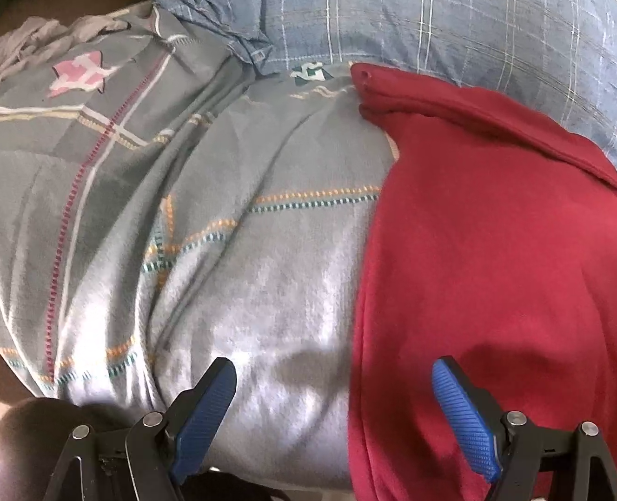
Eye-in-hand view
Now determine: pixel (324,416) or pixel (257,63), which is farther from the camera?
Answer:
pixel (257,63)
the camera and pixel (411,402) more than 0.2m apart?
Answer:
no
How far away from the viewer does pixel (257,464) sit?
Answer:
around 0.112m
